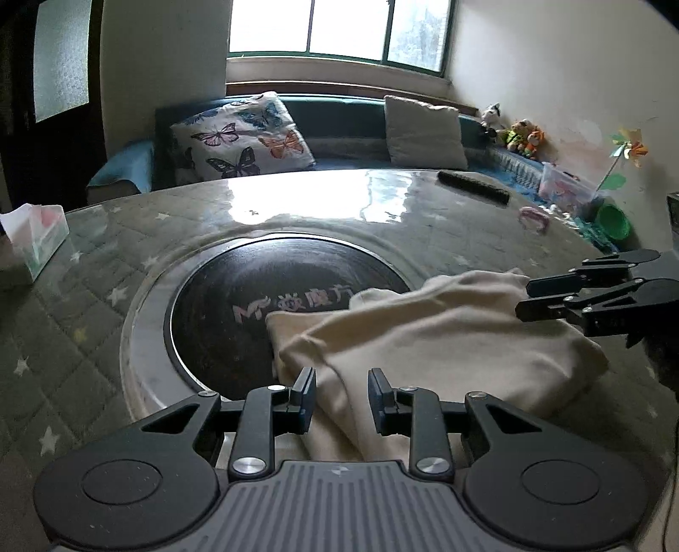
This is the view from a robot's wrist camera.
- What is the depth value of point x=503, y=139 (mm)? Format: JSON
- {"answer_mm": 1975}
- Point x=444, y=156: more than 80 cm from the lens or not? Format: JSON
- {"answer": true}
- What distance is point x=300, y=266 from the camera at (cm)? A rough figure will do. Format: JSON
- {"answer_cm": 33}
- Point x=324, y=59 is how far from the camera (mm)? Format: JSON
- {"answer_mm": 1973}
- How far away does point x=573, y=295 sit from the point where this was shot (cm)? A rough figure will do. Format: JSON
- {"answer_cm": 20}
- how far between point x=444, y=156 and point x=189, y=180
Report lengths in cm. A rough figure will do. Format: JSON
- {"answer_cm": 157}
